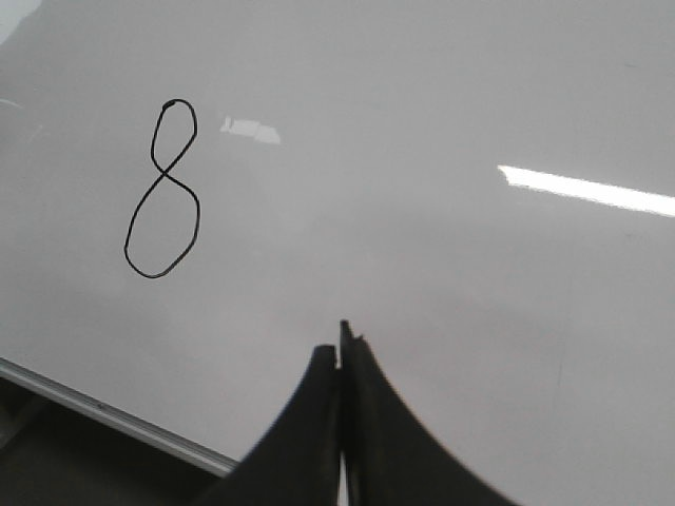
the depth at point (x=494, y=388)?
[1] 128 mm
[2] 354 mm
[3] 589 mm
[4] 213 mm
[2] 354 mm
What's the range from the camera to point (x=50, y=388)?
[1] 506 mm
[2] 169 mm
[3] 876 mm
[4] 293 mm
[1] 506 mm
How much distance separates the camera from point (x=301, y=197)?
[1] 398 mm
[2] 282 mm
[1] 398 mm
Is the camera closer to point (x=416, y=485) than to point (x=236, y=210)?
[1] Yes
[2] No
[1] Yes
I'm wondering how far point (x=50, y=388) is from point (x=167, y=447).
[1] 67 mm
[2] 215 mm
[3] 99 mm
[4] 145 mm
[4] 145 mm
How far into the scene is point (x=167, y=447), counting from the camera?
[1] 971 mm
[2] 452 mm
[2] 452 mm
